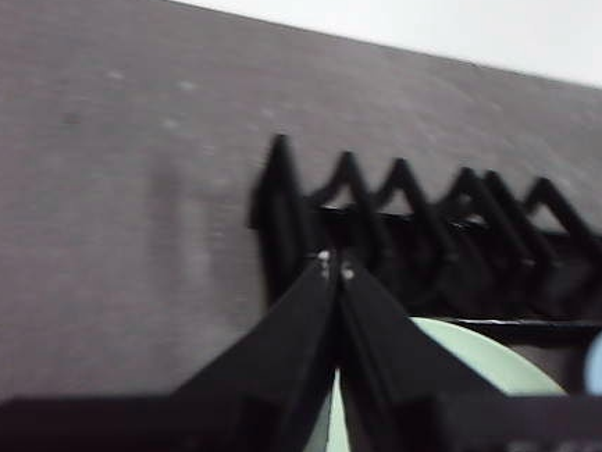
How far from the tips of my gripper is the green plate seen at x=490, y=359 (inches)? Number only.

12.8

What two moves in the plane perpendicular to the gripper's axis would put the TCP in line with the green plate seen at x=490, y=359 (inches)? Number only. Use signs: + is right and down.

3.9, 8.0

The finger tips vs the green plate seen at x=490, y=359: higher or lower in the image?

higher

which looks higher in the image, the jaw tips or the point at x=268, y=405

the jaw tips

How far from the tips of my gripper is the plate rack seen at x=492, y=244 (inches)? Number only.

15.5

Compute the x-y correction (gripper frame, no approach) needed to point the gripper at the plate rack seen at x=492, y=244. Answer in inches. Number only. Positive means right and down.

4.8, 6.8

